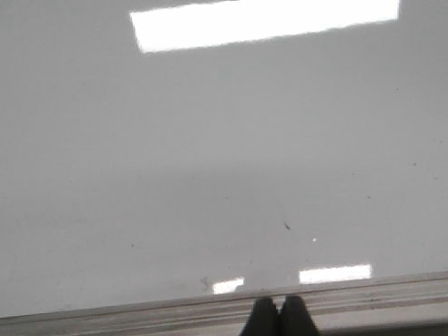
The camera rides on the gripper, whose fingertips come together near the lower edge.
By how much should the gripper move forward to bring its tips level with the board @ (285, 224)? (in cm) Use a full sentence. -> Measured along the approach axis, the fingertips are short of the board @ (285, 224) by 7.9 cm.
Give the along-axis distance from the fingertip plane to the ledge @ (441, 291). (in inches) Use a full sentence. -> The fingertips would draw level with the ledge @ (441, 291) after a forward move of 2.1 in.
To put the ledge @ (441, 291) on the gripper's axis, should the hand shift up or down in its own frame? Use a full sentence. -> To aim directly at the ledge @ (441, 291), the end effector must shift, in its own frame, down.
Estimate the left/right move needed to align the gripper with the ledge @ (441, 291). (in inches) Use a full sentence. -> In the left-right direction, the ledge @ (441, 291) is displaced from the claw by 2.5 in to the right.
